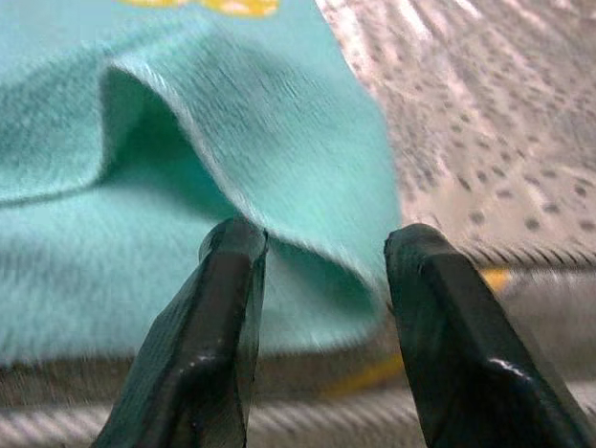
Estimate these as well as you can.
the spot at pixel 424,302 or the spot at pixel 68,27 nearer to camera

the spot at pixel 424,302

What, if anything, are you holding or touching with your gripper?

Your gripper isn't gripping anything, though its fingertips are right by the edge of the teal fabric and may be touching it.

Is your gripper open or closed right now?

Your gripper is open, with a clear gap between its two fingers.

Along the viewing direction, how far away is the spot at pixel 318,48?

247 millimetres

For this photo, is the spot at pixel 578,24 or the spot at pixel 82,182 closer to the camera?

the spot at pixel 82,182

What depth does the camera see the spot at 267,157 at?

115 millimetres

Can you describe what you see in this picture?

A teal, towel-like fabric with a folded-over edge lies on a patterned, fuzzy grey-beige surface, with two dark gripper fingers in the foreground.

